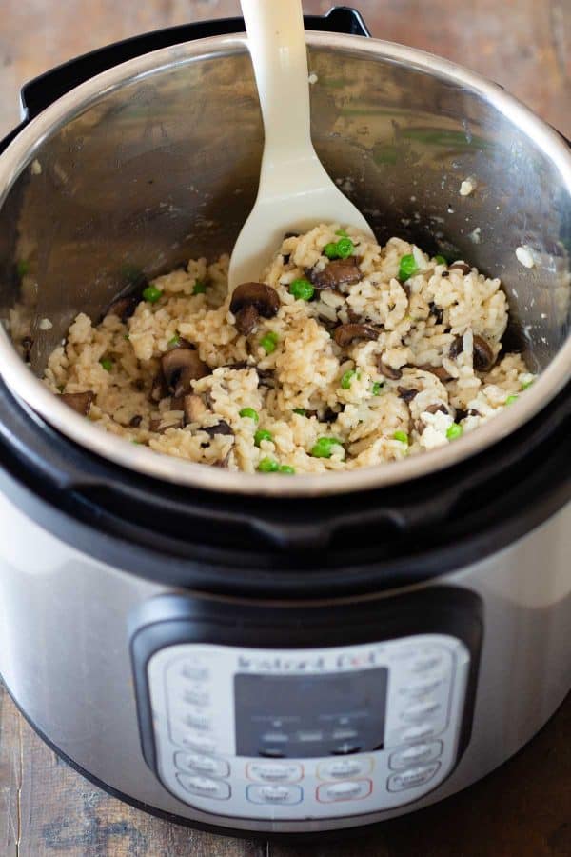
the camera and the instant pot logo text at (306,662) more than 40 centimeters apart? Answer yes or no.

yes

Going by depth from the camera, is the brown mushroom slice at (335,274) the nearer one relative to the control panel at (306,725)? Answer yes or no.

no

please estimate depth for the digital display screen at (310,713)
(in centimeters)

Its depth is about 64.4 centimeters.

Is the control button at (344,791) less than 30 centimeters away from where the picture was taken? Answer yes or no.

no

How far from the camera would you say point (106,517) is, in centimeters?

Point (106,517) sits about 62.9 centimeters away.

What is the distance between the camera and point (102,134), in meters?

Around 0.805 meters.

